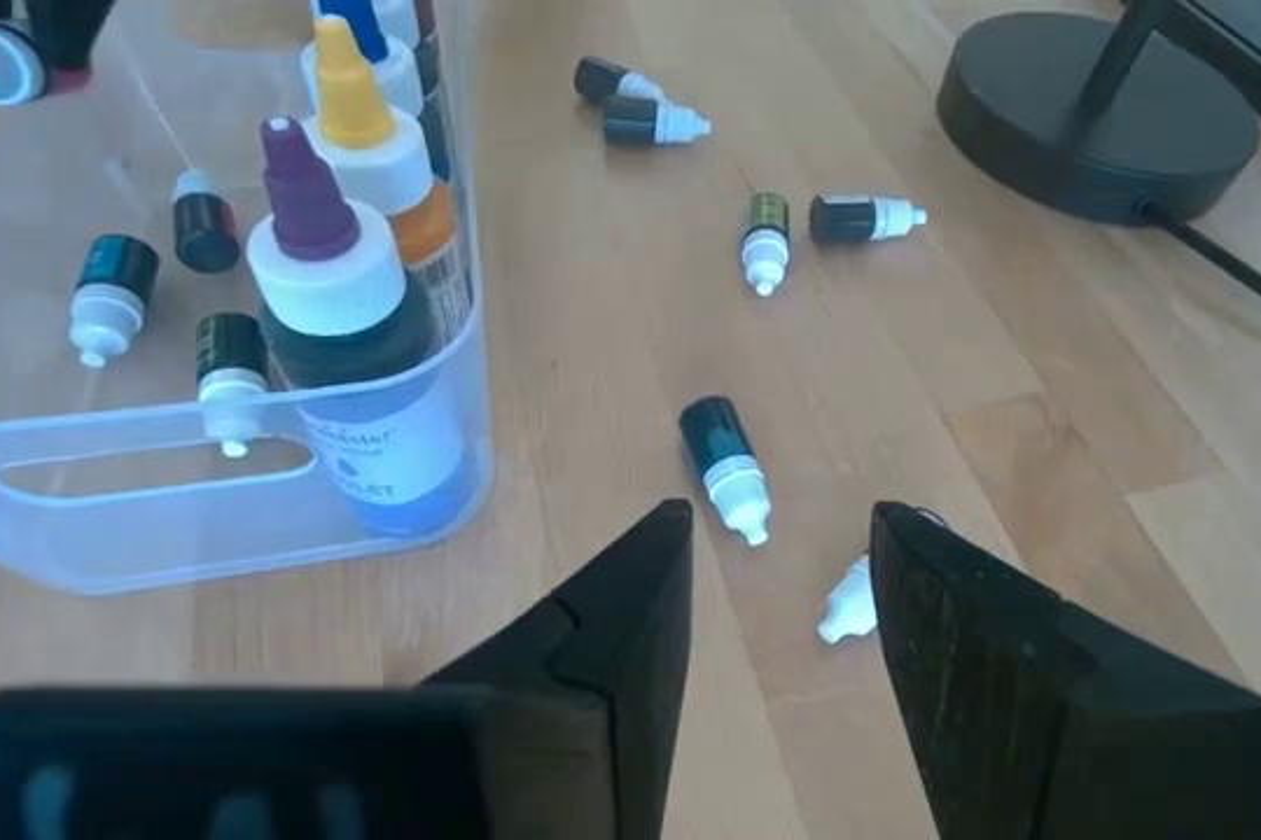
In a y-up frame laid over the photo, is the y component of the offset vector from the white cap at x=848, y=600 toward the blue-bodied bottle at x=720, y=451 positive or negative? positive
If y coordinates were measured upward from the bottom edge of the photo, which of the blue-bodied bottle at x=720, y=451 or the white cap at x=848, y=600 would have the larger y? the blue-bodied bottle
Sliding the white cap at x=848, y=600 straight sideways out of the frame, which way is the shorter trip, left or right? right
